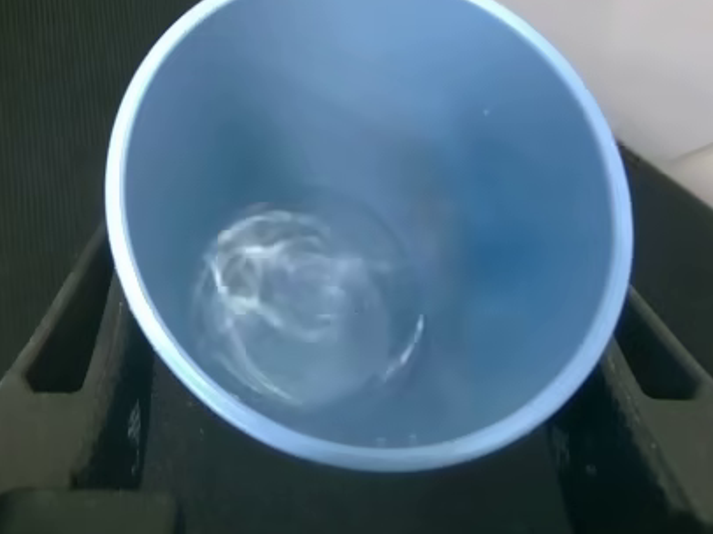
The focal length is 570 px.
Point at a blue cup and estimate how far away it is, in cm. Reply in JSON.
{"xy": [369, 199], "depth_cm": 12.9}
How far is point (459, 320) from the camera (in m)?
0.12
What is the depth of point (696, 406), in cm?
7.5
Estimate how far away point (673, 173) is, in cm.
29.2
